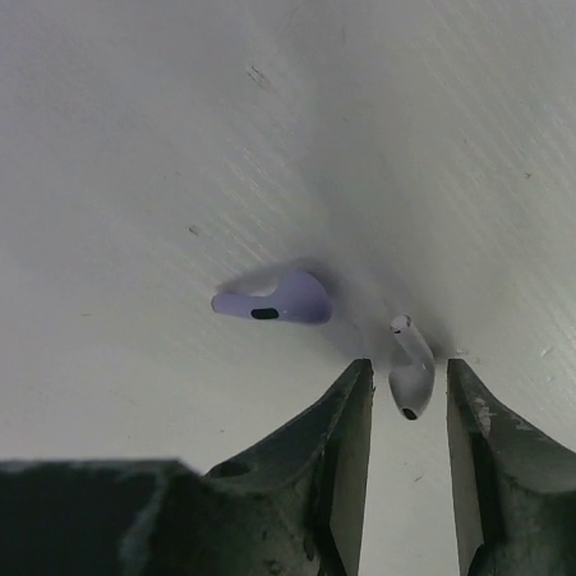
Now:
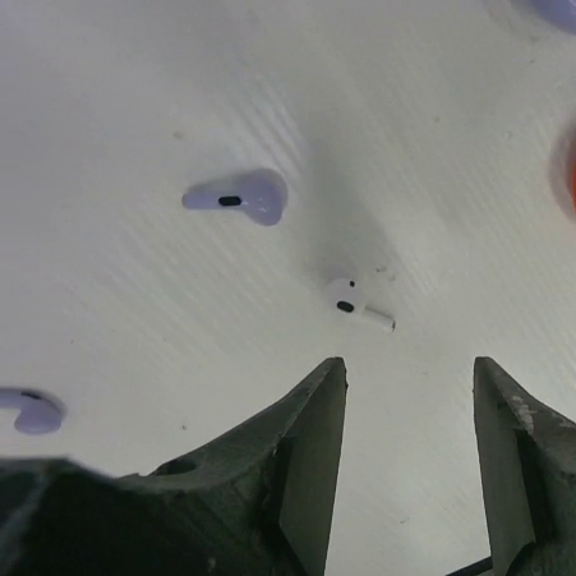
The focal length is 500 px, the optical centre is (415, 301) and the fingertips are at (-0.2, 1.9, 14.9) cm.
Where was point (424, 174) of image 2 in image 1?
[513, 244]
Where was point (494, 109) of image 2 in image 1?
out of view
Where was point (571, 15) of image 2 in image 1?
out of view
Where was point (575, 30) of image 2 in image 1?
out of view
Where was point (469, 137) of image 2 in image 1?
[575, 192]
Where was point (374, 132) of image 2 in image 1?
[441, 200]
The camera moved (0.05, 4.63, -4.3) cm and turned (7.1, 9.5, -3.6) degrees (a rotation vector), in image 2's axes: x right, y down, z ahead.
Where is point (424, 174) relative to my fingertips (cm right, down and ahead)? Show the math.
In image 1: (513, 244)
Lens distortion: small
Without the rotation = (513, 244) rotated by (-7.1, -9.5, 3.6) degrees = (430, 310)
Parallax in y = 310 - 174 = 136 px
Pixels from centre = 310 - 301 = 9 px
Depth = (focal length · move down - pixels from centre · move ahead) / parallax = (500 · 4.63 - 9 · (-4.3)) / 136 = (2315 - (-38.7)) / 136 = 2353.7 / 136 = 17.3 cm
Right of the camera = (x - centre x) · depth / focal length = (424 - 415) · 17.3 / 500 = 0.3 cm
Down from the camera = (y - centre y) · depth / focal length = (174 - 301) · 17.3 / 500 = -4.4 cm
Offset = (right, down, depth) - fingertips = (0.3, -4.4, 17.3) - (-0.2, 1.9, 14.9) = (0.5, -6.3, 2.4) cm
Between the fingers? no
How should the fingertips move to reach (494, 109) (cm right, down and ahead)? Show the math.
In image 1: out of view, so can't triangulate
Depth ≈ 16.3 cm
Right of the camera = (x - centre x) · depth / focal length = (494 - 415) · 16.3 / 500 = 2.6 cm
Down from the camera = (y - centre y) · depth / focal length = (109 - 301) · 16.3 / 500 = -6.3 cm
Offset = (right, down, depth) - fingertips = (2.6, -6.3, 16.3) - (-0.2, 1.9, 14.9) = (2.8, -8.2, 1.4) cm
Between the fingers? no
